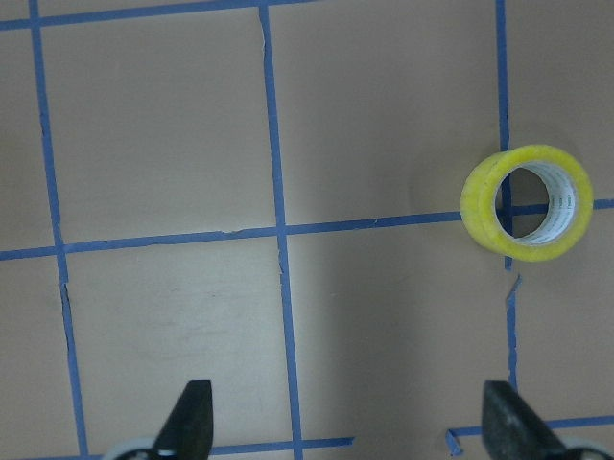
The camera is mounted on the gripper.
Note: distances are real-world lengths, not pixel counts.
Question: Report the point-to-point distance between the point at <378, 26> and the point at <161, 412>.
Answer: Looks like 0.443 m.

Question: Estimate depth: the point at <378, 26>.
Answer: Its depth is about 0.429 m.

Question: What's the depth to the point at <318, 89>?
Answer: 0.433 m, roughly.

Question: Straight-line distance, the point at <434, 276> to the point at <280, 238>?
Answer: 0.159 m

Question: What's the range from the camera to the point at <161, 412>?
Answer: It's roughly 0.455 m from the lens.

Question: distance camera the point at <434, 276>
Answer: The depth is 0.445 m.

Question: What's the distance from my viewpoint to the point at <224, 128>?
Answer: It's roughly 0.436 m from the lens.

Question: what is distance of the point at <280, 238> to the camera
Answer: Estimated at 0.443 m.

